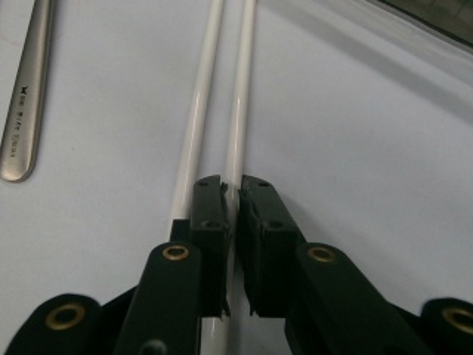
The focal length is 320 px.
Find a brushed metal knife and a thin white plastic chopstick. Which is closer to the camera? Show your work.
Brushed metal knife: at (21, 136), depth: about 12.2 cm
Thin white plastic chopstick: at (212, 329), depth: about 8.3 cm
Compare the depths: 8.3 < 12.2
Closer: thin white plastic chopstick
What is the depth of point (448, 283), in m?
0.102
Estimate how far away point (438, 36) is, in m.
0.134
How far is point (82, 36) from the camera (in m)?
0.139
